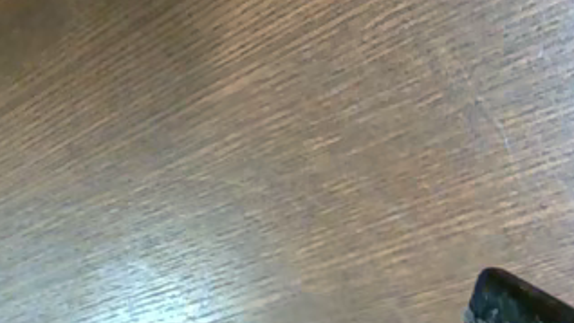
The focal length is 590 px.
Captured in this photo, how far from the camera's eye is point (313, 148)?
0.615 feet

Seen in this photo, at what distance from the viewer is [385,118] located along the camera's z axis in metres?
0.180

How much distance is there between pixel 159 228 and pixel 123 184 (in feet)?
0.068

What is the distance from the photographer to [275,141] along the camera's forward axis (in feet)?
0.618

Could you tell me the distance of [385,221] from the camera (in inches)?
7.75

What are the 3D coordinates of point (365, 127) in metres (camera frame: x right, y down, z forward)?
(0.023, -0.011, 0.182)

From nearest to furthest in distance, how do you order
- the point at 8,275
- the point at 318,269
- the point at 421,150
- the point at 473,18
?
the point at 473,18 → the point at 421,150 → the point at 318,269 → the point at 8,275

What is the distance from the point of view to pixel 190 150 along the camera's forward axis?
0.637ft

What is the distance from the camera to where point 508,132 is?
177 millimetres

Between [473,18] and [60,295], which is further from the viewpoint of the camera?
[60,295]

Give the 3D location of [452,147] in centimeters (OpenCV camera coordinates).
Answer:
(4.7, -0.5, 18.1)

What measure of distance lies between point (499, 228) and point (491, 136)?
0.031 metres

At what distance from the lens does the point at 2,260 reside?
0.232m

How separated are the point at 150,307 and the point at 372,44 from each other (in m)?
0.134

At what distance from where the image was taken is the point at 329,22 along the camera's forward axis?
0.550 ft

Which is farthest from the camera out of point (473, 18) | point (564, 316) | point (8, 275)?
point (8, 275)

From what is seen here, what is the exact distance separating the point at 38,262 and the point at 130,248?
44 mm

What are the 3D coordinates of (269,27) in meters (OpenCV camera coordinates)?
(-0.005, -0.039, 0.171)

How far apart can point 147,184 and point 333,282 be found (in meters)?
0.072

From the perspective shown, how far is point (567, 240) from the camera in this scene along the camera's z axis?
191 millimetres

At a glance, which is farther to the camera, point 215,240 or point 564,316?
point 215,240

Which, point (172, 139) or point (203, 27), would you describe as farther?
point (172, 139)

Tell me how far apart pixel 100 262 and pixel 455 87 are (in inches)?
5.61
